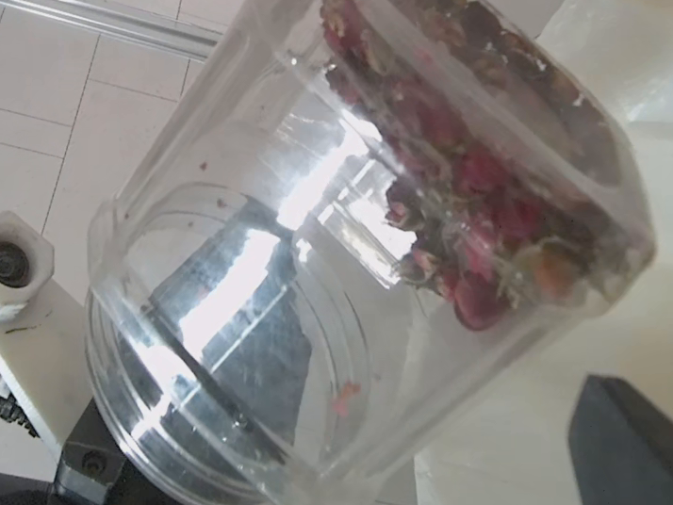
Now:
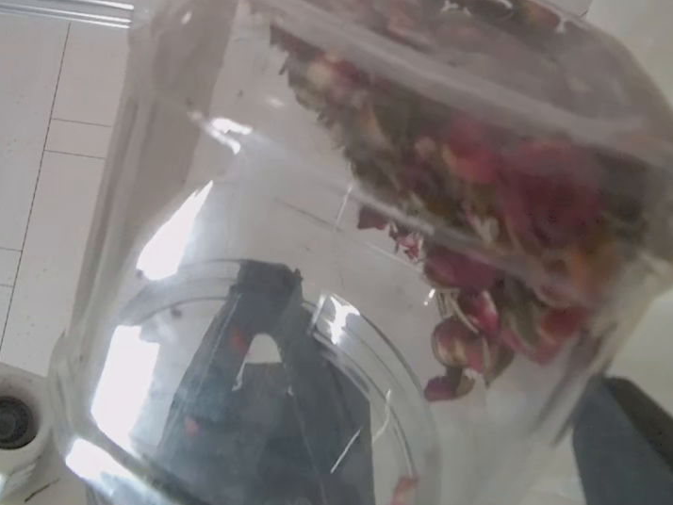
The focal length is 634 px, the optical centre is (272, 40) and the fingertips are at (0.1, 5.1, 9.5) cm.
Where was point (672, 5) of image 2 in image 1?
[601, 47]
